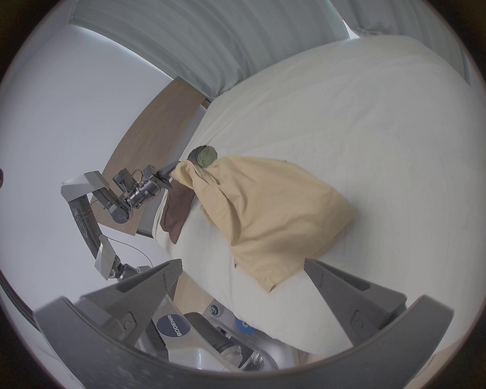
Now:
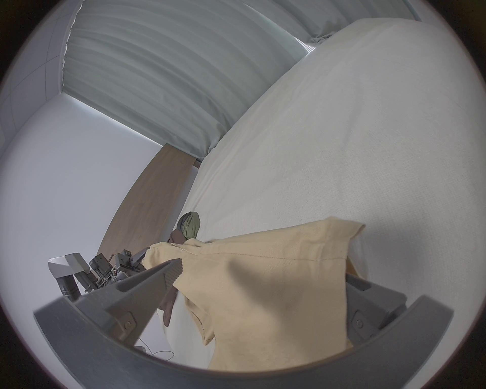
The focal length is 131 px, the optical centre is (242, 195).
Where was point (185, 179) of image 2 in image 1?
[192, 116]
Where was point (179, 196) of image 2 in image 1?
[184, 132]
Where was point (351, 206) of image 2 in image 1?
[346, 157]
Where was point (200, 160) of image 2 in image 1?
[209, 100]
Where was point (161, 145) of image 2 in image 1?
[171, 78]
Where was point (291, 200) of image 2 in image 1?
[311, 147]
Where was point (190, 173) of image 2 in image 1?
[198, 112]
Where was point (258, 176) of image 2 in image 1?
[286, 126]
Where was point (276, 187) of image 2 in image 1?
[301, 137]
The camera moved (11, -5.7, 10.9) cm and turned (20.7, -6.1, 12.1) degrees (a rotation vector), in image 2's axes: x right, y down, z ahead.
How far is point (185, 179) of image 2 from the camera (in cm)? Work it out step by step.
In image 1: (192, 116)
Lens distortion: too large to triangulate
Estimated depth ≈ 124.9 cm
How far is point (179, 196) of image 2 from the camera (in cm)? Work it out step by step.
In image 1: (184, 132)
Lens distortion: too large to triangulate
Estimated depth ≈ 116.2 cm
